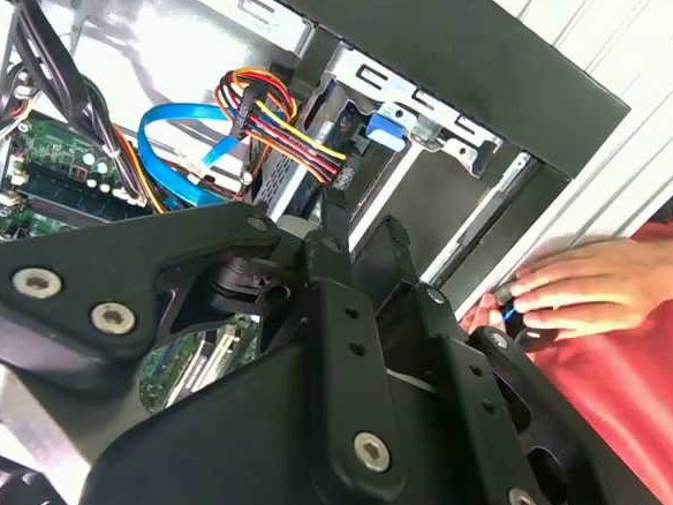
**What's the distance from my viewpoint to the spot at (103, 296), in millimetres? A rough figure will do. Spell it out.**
Sixty-nine millimetres.

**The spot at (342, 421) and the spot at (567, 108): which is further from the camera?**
The spot at (567, 108).

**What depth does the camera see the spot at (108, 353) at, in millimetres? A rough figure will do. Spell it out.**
Sixty-two millimetres.

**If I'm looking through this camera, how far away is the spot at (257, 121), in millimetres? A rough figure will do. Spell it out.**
One hundred ninety-one millimetres.

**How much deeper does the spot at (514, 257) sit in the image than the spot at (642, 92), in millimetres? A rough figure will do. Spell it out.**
Eighty-five millimetres.

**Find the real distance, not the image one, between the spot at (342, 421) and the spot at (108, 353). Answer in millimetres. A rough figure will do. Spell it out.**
Thirty-four millimetres.

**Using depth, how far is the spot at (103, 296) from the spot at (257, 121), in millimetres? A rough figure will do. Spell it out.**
One hundred thirty-seven millimetres.

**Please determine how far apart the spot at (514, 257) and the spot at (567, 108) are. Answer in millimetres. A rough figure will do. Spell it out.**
Three hundred two millimetres.

